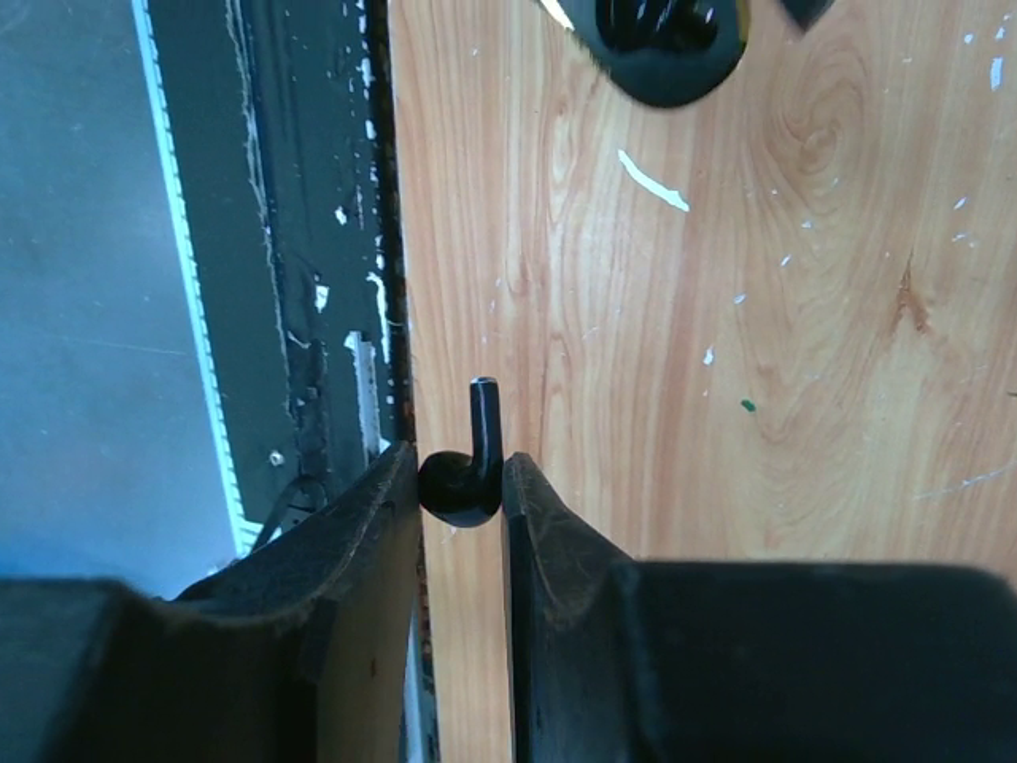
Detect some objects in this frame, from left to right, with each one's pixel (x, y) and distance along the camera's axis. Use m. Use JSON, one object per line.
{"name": "black glossy object", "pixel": [461, 490], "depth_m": 0.136}
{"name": "black glossy object", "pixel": [660, 53], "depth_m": 0.097}

